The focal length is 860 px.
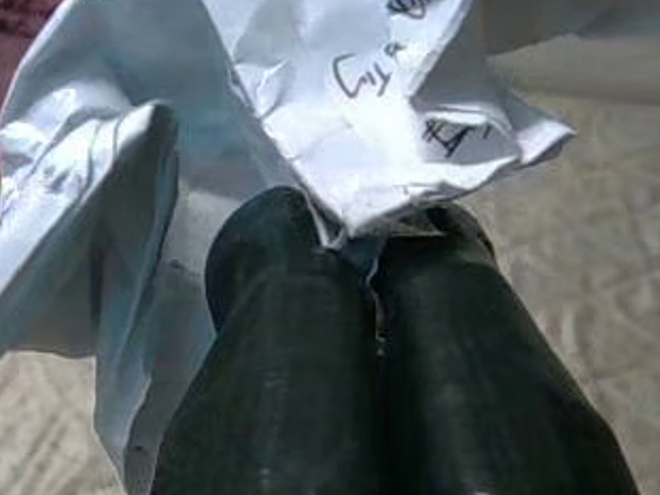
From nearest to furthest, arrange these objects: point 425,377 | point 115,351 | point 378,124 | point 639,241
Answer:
point 425,377 < point 378,124 < point 115,351 < point 639,241

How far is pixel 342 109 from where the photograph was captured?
91 mm

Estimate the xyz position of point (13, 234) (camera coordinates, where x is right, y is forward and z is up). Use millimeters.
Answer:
(-36, 96, 1)

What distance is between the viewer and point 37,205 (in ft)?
0.32

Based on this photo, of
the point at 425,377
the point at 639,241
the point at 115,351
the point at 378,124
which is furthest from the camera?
the point at 639,241

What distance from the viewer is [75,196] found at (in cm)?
9.9

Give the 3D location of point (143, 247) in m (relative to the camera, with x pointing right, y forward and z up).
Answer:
(-0.025, 0.114, 0.000)

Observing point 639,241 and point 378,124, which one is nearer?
point 378,124

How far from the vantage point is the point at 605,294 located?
811mm

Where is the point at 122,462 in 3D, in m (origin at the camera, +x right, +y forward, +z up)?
(-0.030, 0.126, -0.031)

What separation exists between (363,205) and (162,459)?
30 mm

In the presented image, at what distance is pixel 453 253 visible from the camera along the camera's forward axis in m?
0.08

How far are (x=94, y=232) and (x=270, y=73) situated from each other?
0.03 m

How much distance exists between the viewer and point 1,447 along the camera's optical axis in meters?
0.62

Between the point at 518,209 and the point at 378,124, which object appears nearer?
the point at 378,124

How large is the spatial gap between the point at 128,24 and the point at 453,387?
69 mm

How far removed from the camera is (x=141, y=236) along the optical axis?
0.11 metres

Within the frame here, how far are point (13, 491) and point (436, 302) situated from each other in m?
0.58

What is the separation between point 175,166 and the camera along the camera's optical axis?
114mm

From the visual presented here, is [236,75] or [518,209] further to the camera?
[518,209]

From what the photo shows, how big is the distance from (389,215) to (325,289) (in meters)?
0.01

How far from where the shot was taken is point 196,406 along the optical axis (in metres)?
0.07
